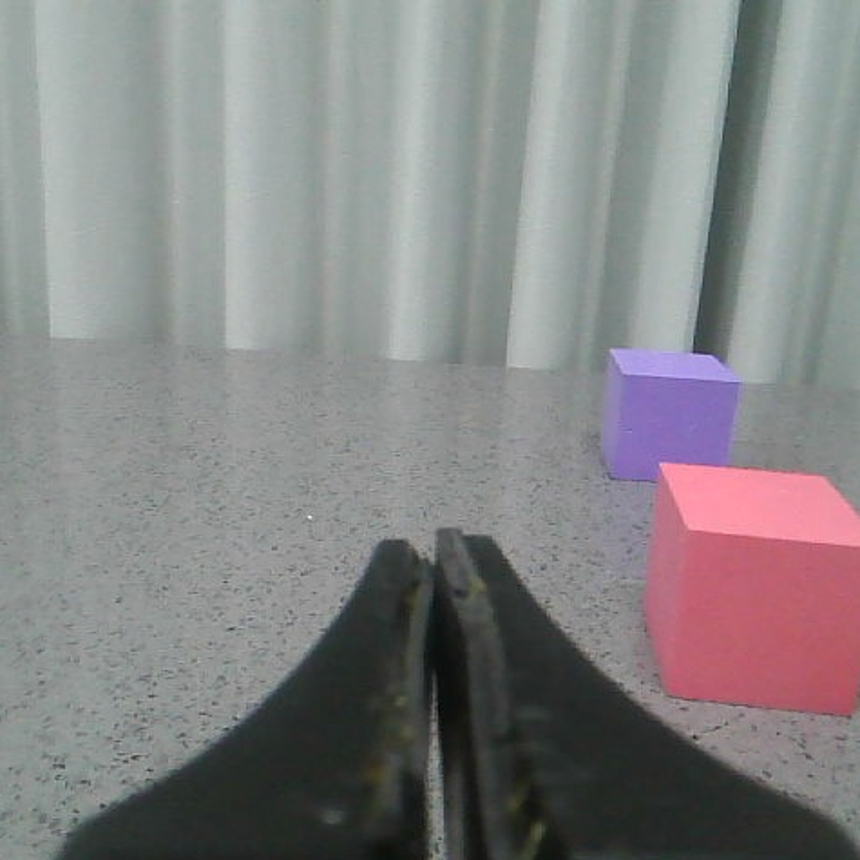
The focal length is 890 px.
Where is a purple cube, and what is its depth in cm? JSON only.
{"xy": [668, 406], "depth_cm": 47.1}
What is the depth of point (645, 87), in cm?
67.8
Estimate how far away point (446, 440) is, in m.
0.53
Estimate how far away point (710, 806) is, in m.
0.06
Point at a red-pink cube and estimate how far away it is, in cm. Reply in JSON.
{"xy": [764, 565], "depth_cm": 27.9}
